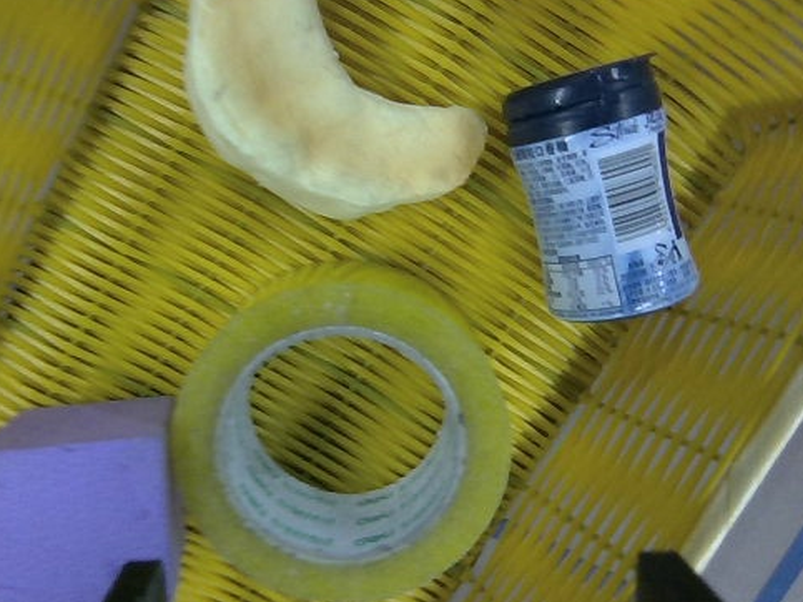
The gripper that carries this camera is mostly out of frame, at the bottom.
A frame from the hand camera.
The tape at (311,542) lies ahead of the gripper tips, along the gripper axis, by 0.10 m.
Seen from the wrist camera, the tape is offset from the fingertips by 0.02 m to the left.
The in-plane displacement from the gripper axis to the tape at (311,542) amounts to 0.02 m to the left and 0.04 m down.
